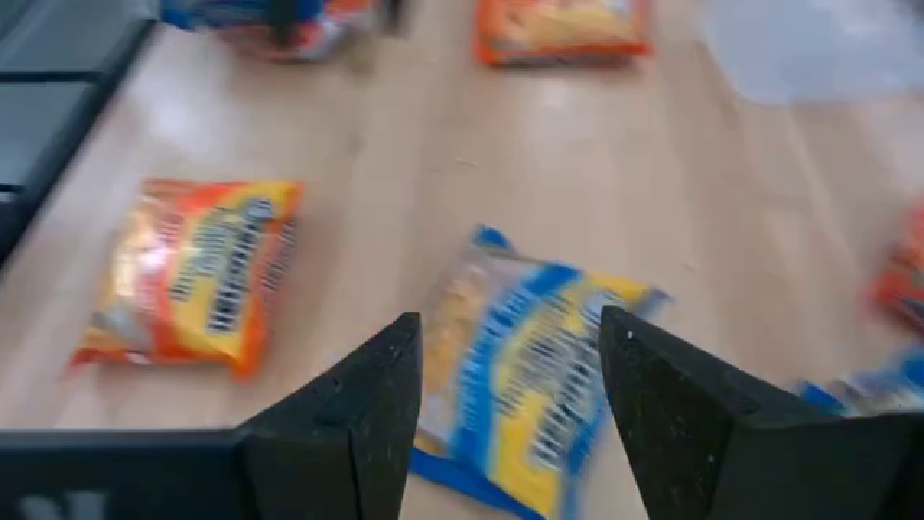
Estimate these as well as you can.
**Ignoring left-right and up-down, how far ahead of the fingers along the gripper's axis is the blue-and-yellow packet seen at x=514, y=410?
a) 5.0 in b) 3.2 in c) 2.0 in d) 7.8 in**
b

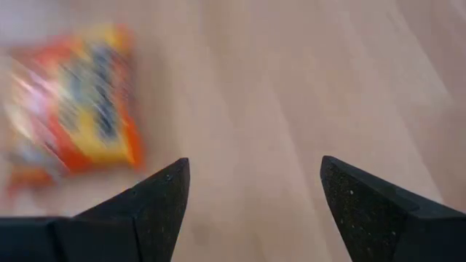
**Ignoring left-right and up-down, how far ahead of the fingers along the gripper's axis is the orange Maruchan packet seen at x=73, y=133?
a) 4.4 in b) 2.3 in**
b

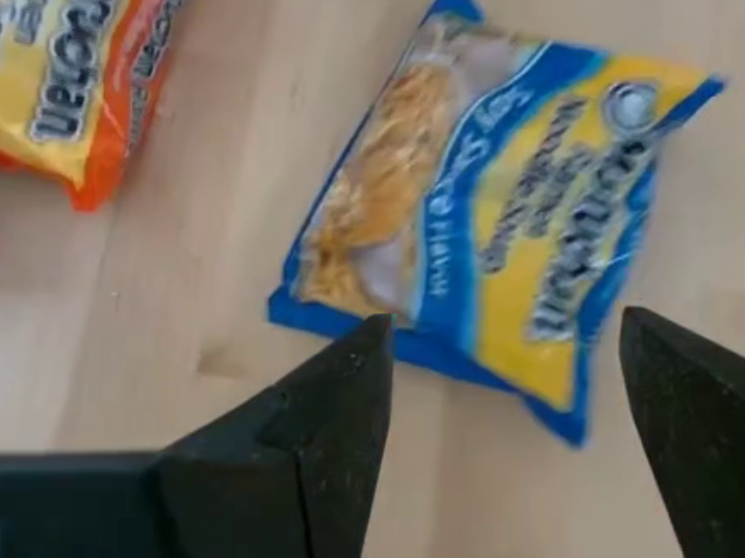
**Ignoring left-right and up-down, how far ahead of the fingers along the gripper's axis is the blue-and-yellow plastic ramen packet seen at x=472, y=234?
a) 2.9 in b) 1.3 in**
a

